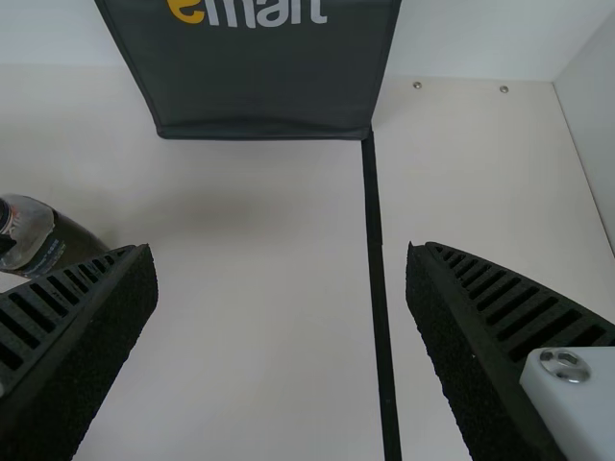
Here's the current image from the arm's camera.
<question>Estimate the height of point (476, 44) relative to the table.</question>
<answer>6.1 cm</answer>
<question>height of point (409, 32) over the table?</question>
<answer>7.6 cm</answer>
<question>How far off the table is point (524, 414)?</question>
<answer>36.6 cm</answer>
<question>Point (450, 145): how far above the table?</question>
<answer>0.0 cm</answer>
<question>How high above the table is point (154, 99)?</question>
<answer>6.6 cm</answer>
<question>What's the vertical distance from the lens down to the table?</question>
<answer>43.1 cm</answer>
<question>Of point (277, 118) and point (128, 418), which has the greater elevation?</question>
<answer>point (277, 118)</answer>
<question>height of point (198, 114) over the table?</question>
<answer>4.6 cm</answer>
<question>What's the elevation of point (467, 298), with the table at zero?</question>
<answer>34.7 cm</answer>
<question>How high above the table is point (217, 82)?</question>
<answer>10.4 cm</answer>
